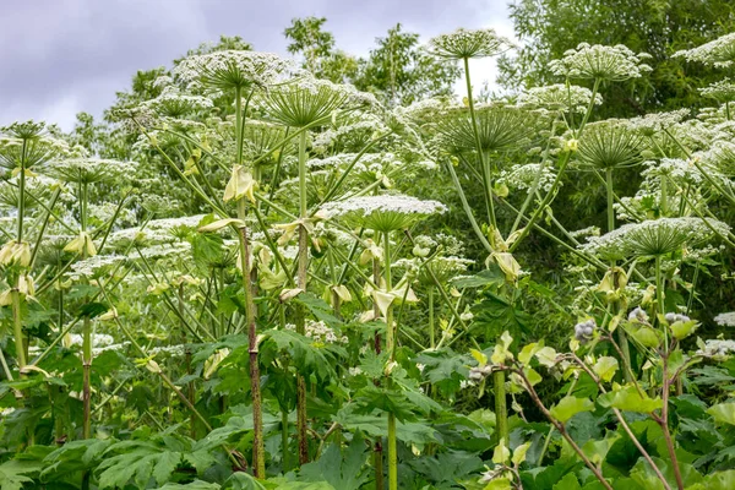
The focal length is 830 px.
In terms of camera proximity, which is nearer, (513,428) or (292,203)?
(513,428)

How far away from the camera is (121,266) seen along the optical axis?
4.53m

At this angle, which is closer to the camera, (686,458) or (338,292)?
(686,458)

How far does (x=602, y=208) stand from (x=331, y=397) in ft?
25.5

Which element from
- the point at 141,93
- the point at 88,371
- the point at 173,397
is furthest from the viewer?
the point at 141,93

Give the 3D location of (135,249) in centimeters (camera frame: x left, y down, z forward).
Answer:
(135, 2, 484)

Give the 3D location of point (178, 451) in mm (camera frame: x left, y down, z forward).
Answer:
(620, 676, 2719)

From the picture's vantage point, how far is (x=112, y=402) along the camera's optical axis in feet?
20.3

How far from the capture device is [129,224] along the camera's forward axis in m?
12.4

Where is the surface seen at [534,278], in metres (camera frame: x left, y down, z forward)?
(-1.94, 0.39, 9.63)

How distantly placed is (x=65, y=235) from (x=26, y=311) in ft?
2.49

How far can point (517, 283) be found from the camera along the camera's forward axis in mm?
3094

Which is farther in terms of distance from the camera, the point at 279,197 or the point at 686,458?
the point at 279,197

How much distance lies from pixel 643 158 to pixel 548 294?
1.53 m

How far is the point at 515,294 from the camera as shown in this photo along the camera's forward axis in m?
2.91

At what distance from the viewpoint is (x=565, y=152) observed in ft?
10.4

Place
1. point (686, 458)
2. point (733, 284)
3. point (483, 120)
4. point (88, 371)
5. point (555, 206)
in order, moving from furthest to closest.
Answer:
point (555, 206) → point (733, 284) → point (88, 371) → point (483, 120) → point (686, 458)

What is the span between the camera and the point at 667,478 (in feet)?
6.54

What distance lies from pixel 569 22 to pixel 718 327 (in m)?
4.70

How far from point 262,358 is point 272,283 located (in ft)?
1.17

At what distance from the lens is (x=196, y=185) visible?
9.46 ft

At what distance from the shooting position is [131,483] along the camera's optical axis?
3.11m

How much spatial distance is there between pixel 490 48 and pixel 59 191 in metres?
2.34
